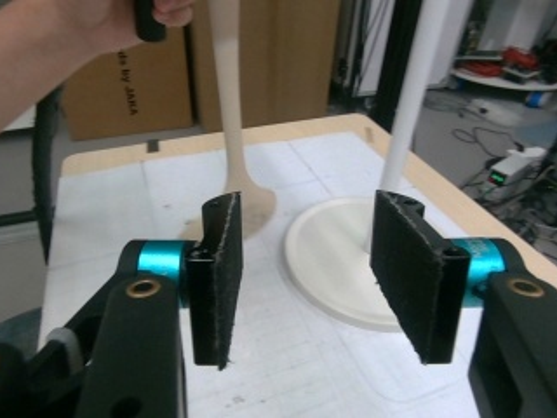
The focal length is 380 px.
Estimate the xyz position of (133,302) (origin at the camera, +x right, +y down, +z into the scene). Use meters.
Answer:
(-0.025, 0.016, 0.065)

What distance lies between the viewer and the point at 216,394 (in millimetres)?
321

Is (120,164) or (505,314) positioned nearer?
(505,314)

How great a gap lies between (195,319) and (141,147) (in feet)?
2.160

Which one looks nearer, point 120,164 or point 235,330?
point 235,330

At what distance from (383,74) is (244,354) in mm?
1441

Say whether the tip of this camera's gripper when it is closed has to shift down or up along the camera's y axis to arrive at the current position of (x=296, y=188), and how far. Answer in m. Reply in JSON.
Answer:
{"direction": "up", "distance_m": 0.036}

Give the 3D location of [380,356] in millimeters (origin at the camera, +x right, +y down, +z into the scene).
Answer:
(95, 138, 358)

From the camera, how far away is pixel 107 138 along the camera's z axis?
1815mm

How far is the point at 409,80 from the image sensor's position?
33.1cm

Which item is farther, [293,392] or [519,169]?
[519,169]

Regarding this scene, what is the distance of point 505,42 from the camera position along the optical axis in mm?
2815

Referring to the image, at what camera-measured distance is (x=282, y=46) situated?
1856mm

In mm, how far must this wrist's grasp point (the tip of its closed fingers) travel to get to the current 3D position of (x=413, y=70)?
270

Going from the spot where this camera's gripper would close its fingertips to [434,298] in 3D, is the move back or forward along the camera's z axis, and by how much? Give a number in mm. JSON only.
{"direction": "back", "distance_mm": 37}

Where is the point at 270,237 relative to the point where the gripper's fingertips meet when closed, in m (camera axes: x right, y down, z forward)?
(-0.016, 0.030, 0.367)

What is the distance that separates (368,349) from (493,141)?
226.0 cm

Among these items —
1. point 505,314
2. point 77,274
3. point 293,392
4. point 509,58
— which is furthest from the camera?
point 509,58

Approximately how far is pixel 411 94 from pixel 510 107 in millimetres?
2815

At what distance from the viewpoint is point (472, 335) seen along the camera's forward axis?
1.240 ft

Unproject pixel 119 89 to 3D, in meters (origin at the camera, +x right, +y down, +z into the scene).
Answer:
(-0.732, -0.548, 1.712)

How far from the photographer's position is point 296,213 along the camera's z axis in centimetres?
52.3

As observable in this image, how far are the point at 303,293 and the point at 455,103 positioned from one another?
2.672 meters

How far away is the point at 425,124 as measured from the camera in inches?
93.53

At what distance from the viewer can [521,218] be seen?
158.5 cm

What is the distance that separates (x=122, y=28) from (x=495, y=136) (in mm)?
2447

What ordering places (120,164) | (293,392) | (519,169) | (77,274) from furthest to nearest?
(519,169) > (120,164) > (77,274) > (293,392)
